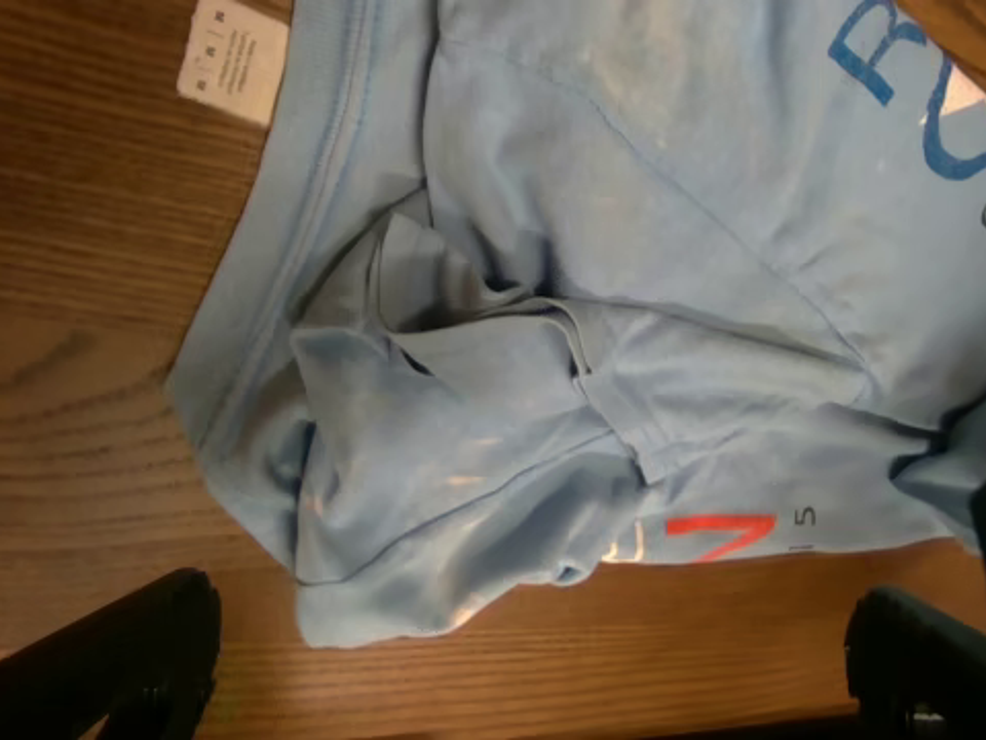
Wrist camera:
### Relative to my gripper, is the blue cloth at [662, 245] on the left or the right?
Right for the blue cloth at [662, 245].

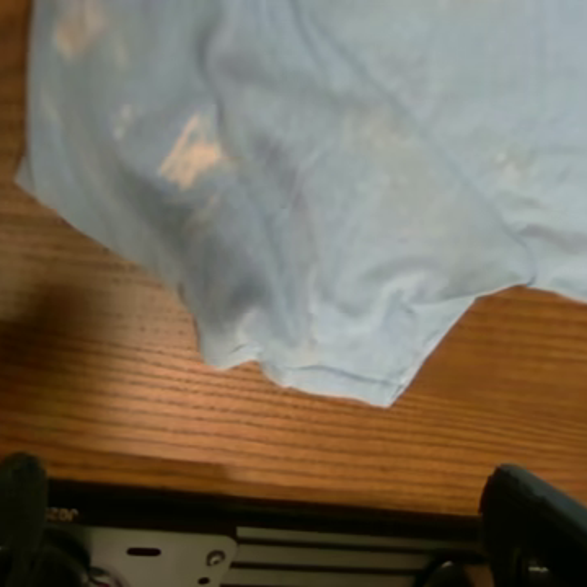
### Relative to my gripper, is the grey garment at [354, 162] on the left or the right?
Right for the grey garment at [354, 162].

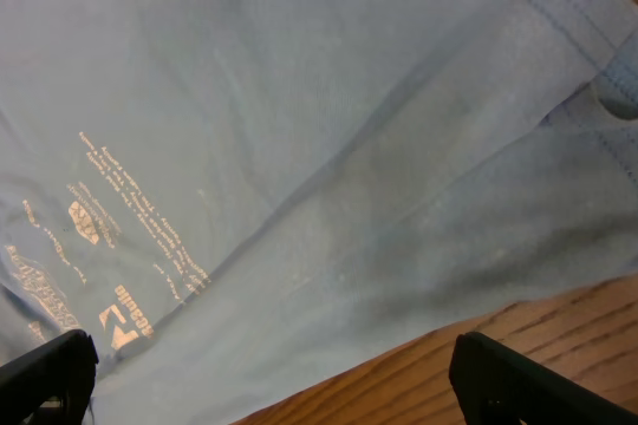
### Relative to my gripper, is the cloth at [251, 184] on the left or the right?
Left for the cloth at [251, 184].

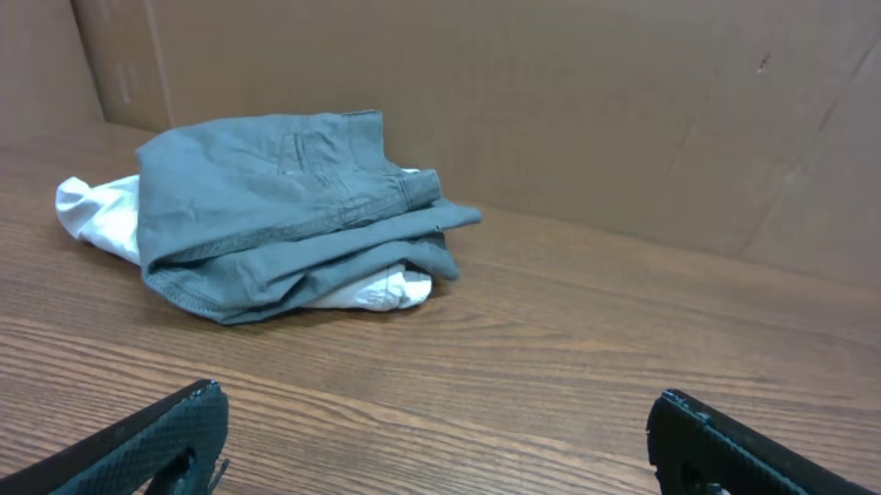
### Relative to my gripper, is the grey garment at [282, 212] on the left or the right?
Left for the grey garment at [282, 212].

